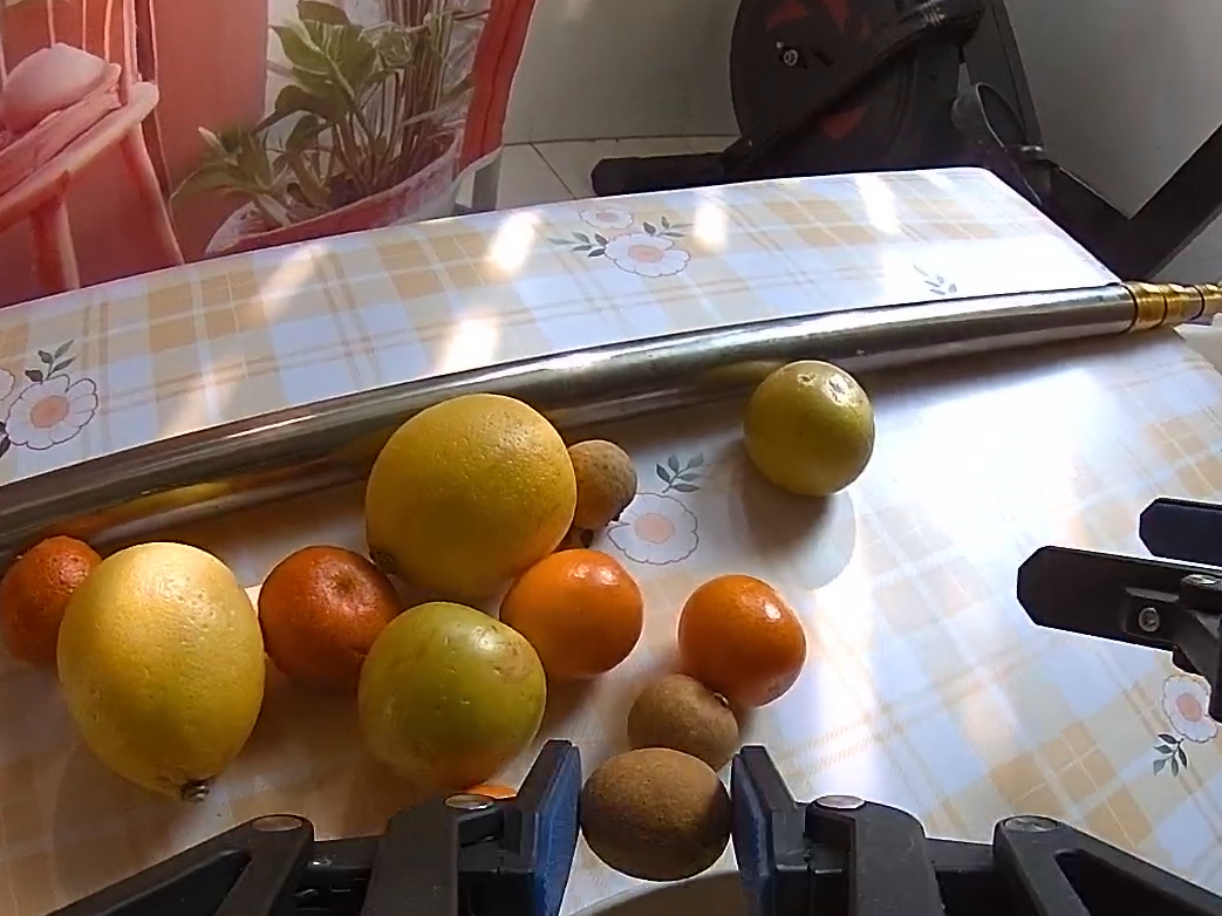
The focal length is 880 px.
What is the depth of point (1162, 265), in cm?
80.0
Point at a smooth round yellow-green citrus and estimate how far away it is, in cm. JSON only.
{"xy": [162, 643], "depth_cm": 17.6}
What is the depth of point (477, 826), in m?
0.10
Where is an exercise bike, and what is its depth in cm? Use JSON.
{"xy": [872, 35], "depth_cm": 99.9}
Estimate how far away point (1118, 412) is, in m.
0.40
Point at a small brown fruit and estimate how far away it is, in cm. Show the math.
Position in the image: (656, 813)
Edges: (654, 747), (654, 880)
Size in pixels = 880 − 747 = 133 px
Real size ≈ 2.2 cm
Distance from the camera = focal length × real size / size in pixels = 880 × 2.2 / 133 = 14.6 cm
